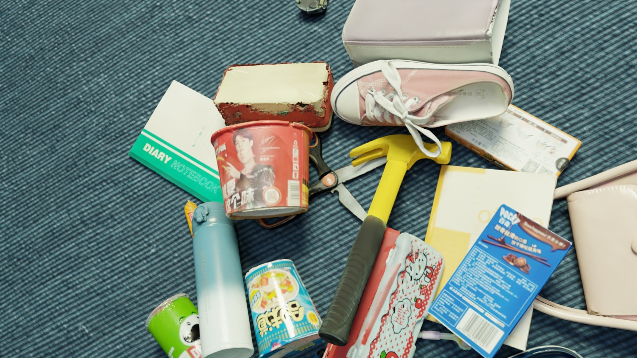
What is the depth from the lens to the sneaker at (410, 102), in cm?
58.1
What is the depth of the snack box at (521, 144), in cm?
60.4
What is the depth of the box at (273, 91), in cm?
67.0
